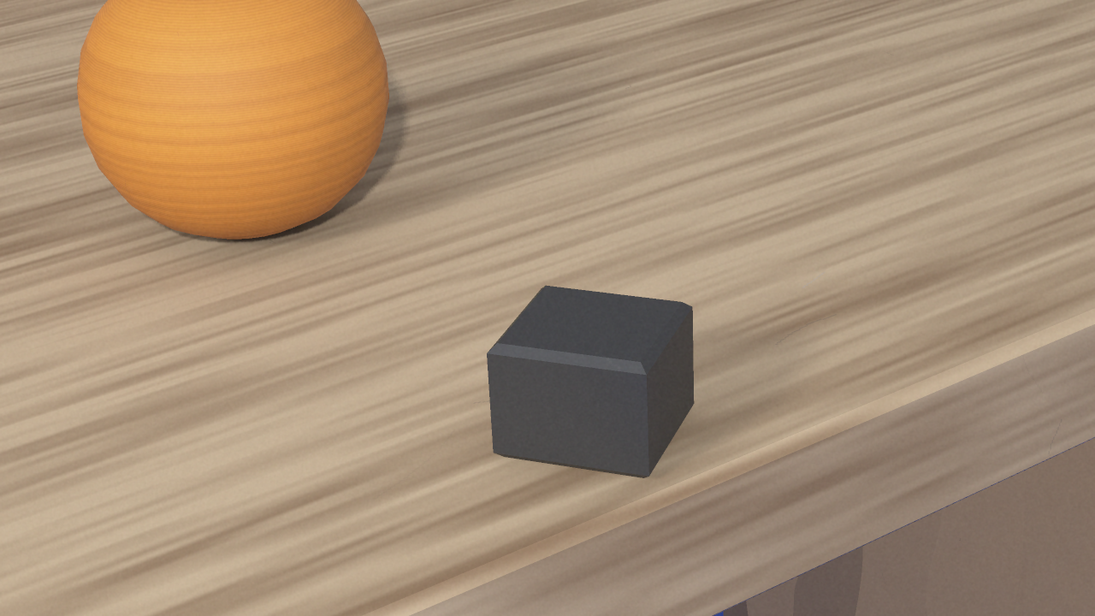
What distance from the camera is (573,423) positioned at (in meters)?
0.334

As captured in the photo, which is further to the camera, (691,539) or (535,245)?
(535,245)

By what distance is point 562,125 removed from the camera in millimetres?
485

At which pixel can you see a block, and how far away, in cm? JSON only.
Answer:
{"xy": [592, 381], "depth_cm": 32.9}

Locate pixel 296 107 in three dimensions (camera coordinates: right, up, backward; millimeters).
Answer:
(-50, 40, -400)

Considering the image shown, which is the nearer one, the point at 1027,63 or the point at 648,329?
the point at 648,329

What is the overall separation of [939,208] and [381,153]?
132 millimetres

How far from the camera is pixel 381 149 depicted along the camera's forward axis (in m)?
0.477

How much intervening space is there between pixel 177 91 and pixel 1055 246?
0.181m

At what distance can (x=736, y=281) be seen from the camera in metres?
0.402

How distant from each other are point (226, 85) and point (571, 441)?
112 mm

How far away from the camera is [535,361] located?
0.331m

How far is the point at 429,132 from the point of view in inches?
19.11

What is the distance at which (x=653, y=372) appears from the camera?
328 mm

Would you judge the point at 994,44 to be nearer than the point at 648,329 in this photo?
No

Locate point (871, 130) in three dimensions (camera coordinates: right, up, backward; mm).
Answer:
(77, 42, -473)

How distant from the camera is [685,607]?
343mm

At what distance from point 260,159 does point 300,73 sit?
1.9cm
